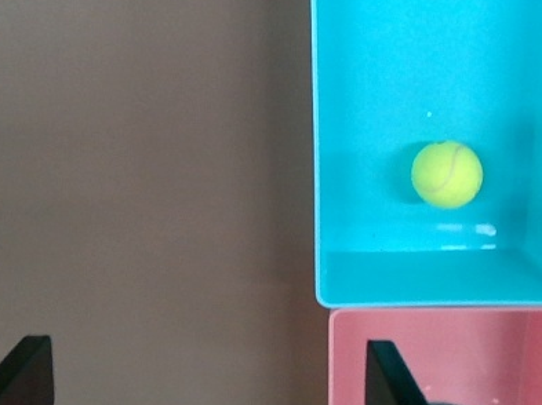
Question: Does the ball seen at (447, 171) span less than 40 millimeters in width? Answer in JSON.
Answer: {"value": false}

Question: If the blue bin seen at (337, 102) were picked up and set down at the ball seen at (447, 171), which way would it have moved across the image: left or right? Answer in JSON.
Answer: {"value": "right"}

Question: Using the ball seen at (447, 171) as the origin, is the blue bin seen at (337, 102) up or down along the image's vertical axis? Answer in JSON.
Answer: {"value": "up"}

